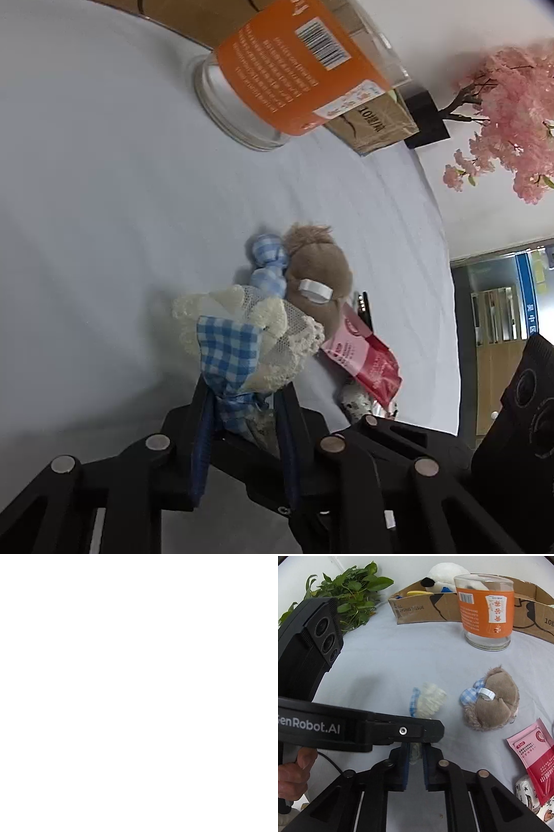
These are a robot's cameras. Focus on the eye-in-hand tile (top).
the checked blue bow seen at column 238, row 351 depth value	9.7 cm
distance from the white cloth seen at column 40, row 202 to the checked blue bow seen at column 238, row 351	9.0 cm
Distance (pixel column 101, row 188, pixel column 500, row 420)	21.1 cm
